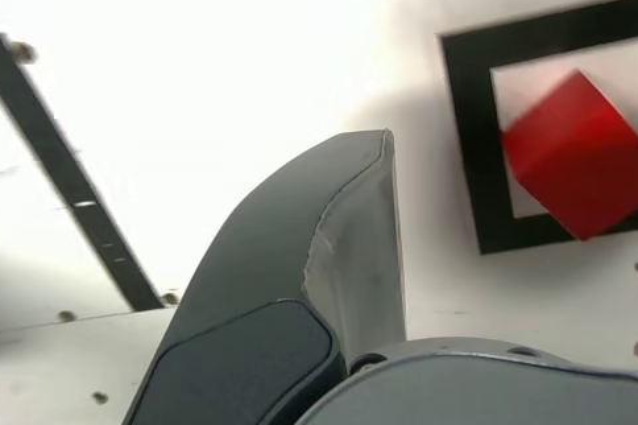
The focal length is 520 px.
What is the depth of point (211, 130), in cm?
22.3
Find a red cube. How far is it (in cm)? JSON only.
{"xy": [574, 152], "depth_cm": 17.5}
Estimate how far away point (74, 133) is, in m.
0.23
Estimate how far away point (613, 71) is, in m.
0.20
